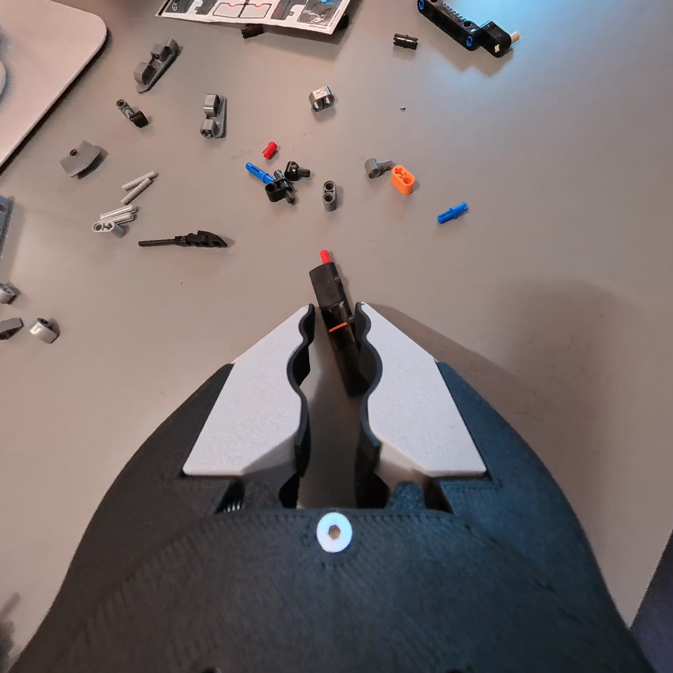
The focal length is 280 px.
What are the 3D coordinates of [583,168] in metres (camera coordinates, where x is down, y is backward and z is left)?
(-0.093, -0.157, -0.137)

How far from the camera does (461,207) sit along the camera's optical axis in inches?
6.09

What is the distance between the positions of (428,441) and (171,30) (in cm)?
34.7

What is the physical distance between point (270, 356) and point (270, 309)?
0.226ft

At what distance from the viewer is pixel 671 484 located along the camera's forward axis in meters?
0.119

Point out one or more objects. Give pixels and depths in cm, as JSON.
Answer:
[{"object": "slim black lego assembly", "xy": [333, 309], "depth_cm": 14.9}]

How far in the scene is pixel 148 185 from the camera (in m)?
0.192

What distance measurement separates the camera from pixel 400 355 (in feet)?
0.321

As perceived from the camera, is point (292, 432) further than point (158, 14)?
No

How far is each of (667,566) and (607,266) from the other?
0.432 feet

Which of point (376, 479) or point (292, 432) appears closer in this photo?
point (292, 432)

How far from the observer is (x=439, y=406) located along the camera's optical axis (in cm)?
7.8

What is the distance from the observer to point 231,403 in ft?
0.260

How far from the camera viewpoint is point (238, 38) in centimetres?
21.3

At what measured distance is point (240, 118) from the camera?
196mm

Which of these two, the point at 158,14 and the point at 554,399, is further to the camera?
the point at 158,14

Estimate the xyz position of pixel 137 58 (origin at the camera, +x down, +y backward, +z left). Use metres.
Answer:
(-0.219, -0.222, 0.156)

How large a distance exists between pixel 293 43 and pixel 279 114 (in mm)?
64
